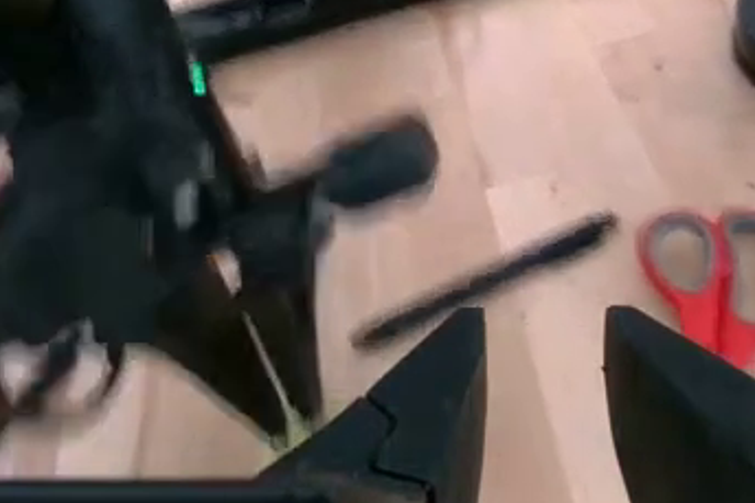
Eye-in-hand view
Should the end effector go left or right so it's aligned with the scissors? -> Right.
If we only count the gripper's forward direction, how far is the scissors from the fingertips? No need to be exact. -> Around 18 cm.
